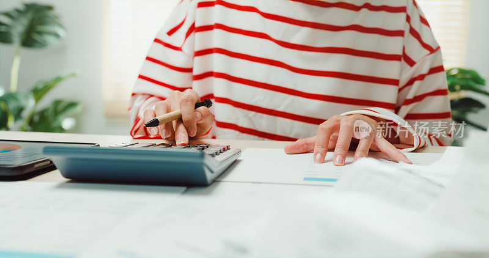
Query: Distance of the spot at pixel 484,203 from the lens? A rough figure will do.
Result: 12 inches
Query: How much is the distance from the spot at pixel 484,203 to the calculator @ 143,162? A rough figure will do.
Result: 11 inches
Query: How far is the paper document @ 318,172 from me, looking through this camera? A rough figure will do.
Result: 18 inches
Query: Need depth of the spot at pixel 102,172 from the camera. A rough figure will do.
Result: 16 inches
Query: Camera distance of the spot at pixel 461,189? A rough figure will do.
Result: 12 inches
